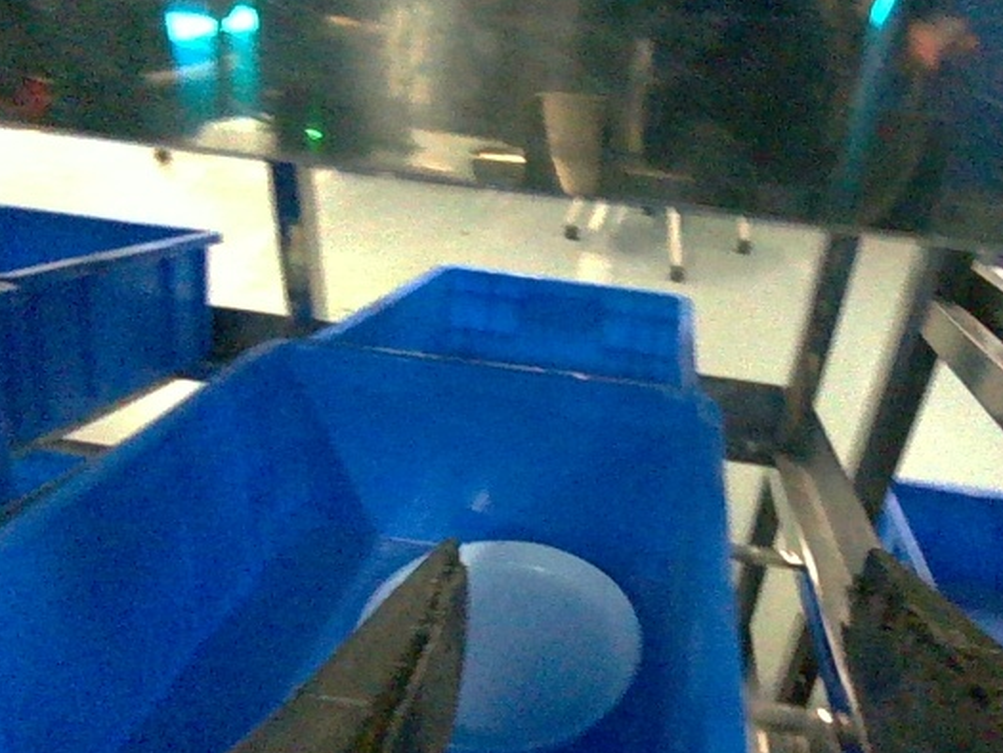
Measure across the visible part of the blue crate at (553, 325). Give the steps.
True span ≈ 32.6 cm
Edge pixels: (376, 302), (692, 343)
Span in pixels = √((692 - 376)² + (343 - 302)²) = 319 px
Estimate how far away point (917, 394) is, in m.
0.90
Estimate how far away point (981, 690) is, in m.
0.07
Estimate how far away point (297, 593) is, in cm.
55.3
